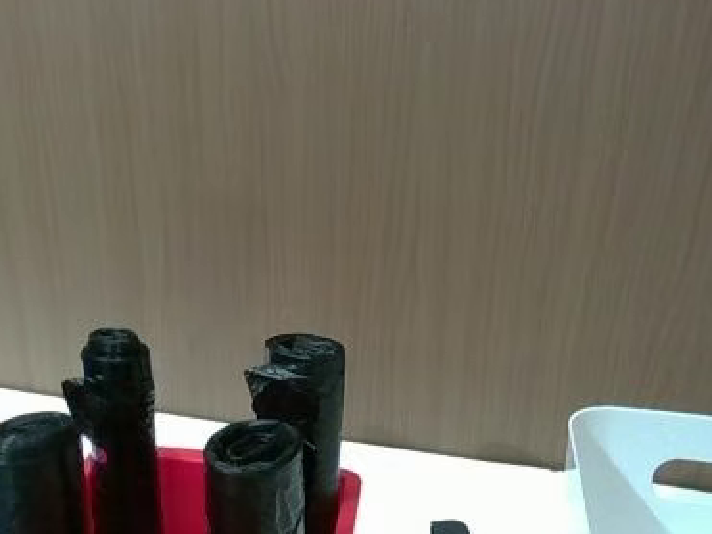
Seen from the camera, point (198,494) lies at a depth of 47.8 cm.
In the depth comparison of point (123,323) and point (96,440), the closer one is point (96,440).
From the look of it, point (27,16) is 58.6 cm from the camera.
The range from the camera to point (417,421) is 63.0 cm.
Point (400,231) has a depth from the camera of 58.1 cm.
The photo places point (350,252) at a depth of 59.3 cm.
